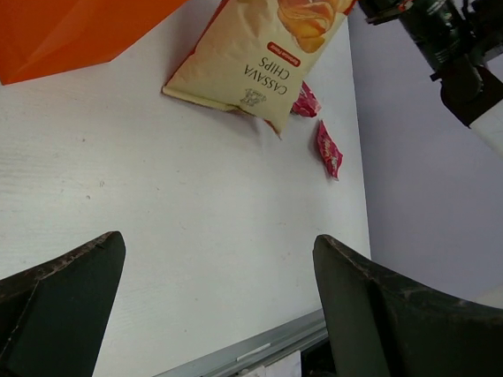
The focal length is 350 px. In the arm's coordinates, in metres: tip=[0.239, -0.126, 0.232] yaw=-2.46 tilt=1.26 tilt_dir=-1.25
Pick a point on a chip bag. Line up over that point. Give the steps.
Chip bag: at (258, 62)
Going straight down, the gripper lands at: (34, 257)
Gap right in the image ~ 0.172 m
Gap up in the image ~ 0.223 m
Image right, in the arm's axes = (cos(yaw), sin(yaw)) = (cos(-2.46), sin(-2.46)) = (-0.777, -0.630)
Image up, in the arm's axes = (-sin(yaw), cos(yaw)) = (0.630, -0.777)
Move = gap right * image right + gap up * image up = 0.172 * (-0.777, -0.630) + 0.223 * (0.630, -0.777) = (0.007, -0.282) m
Target = tip + move = (0.239, -0.126) + (0.007, -0.282) = (0.246, -0.408) m
Distance to move = sqrt(0.007**2 + (-0.282)**2) = 0.282 m
Already lined up (within 0.02 m)? 0.282 >= 0.02, so no
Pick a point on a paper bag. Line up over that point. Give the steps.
Paper bag: at (59, 22)
Going straight down, the gripper lands at: (34, 257)
Gap right in the image ~ -0.042 m (as if seen from straight overhead; perspective puts the point's pixel right of the landing spot)
Gap up in the image ~ 0.139 m
Image right, in the arm's axes = (cos(yaw), sin(yaw)) = (cos(-2.46), sin(-2.46)) = (-0.777, -0.630)
Image up, in the arm's axes = (-sin(yaw), cos(yaw)) = (0.630, -0.777)
Move = gap right * image right + gap up * image up = -0.042 * (-0.777, -0.630) + 0.139 * (0.630, -0.777) = (0.120, -0.082) m
Target = tip + move = (0.239, -0.126) + (0.120, -0.082) = (0.359, -0.208) m
Distance to move = sqrt(0.120**2 + (-0.082)**2) = 0.145 m
Already lined up (within 0.02 m)? 0.145 >= 0.02, so no
